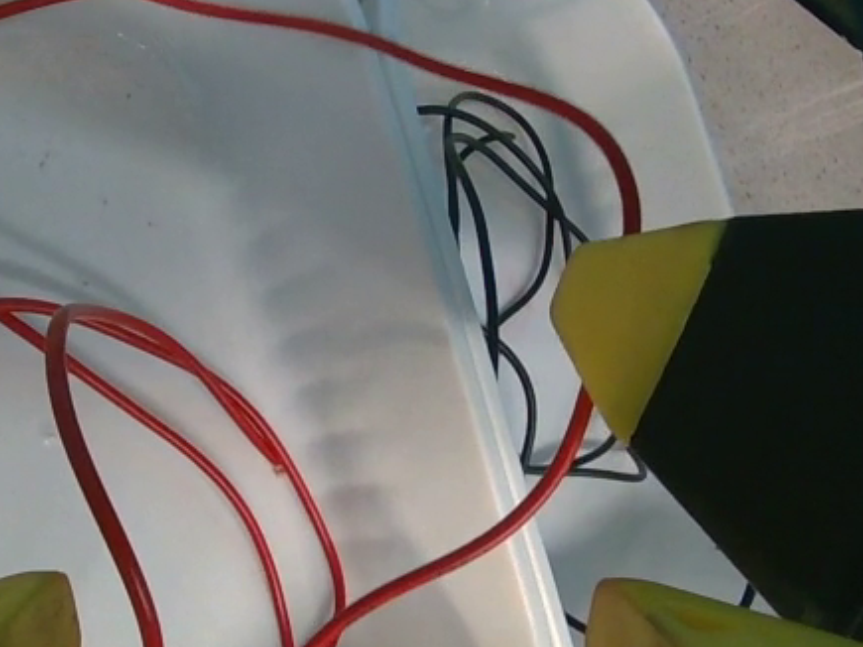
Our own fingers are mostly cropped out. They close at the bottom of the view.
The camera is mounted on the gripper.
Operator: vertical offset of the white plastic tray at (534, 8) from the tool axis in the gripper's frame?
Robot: up: 5.1 cm
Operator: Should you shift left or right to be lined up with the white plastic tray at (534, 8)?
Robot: right
